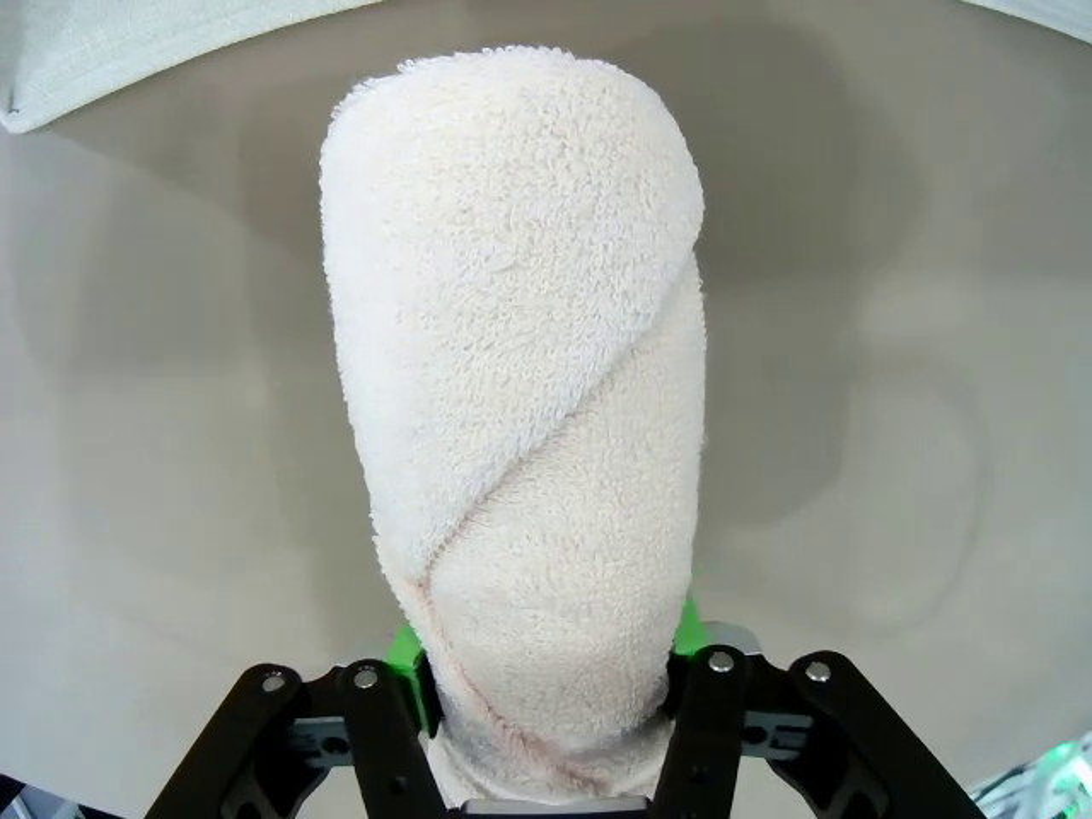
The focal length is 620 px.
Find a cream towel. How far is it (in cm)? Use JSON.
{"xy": [521, 393], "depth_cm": 9.3}
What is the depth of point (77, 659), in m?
0.191
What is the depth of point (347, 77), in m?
0.145
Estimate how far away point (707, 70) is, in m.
0.136
